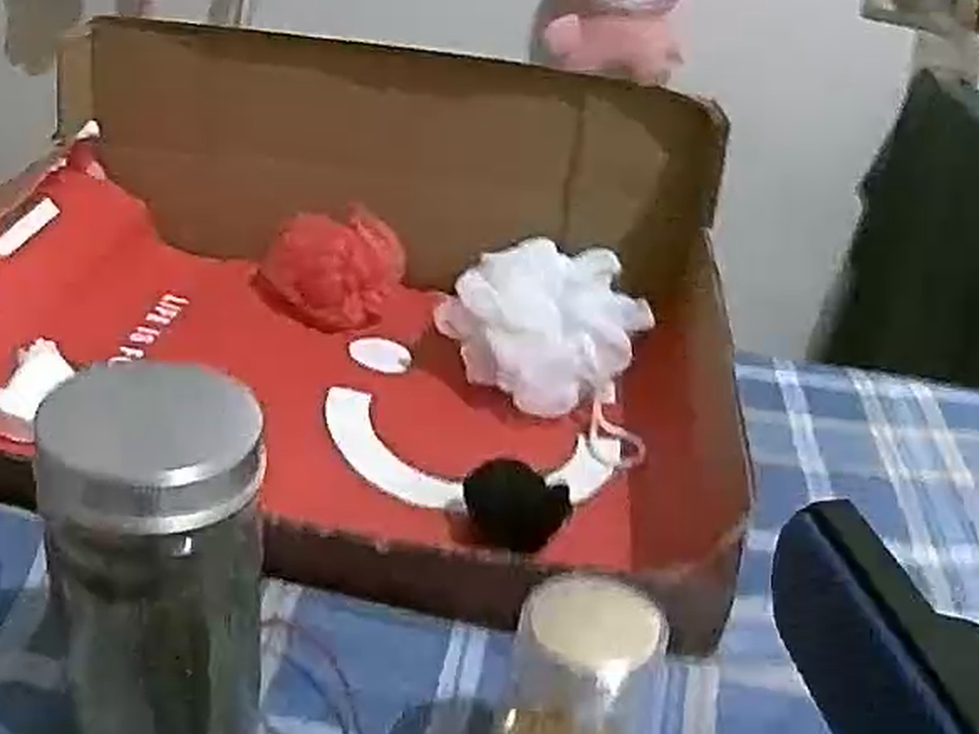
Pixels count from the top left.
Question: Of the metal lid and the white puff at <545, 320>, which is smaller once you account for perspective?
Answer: metal lid

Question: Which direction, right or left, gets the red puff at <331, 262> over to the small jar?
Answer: right

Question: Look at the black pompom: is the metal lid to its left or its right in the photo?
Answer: left

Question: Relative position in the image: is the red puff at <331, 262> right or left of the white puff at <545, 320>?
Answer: left

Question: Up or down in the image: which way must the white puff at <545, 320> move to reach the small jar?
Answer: down

